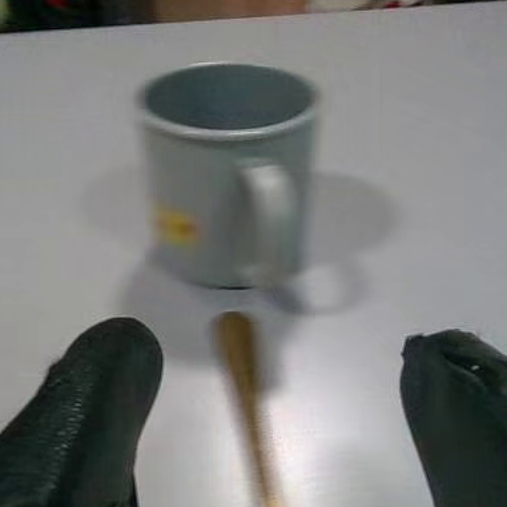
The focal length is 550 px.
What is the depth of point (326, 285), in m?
0.26
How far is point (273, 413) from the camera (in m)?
0.21
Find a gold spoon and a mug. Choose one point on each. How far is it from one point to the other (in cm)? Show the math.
Gold spoon: at (252, 433), depth ≈ 20.1 cm
Mug: at (229, 167), depth ≈ 20.5 cm
Offset across the image ≈ 9.9 cm
Depth offset = 20.5 − 20.1 = 0.4 cm
Straight-line distance = √(offset across the image² + depth offset²) = √(9.9² + 0.4²) = 9.9 cm
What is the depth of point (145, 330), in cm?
10.0
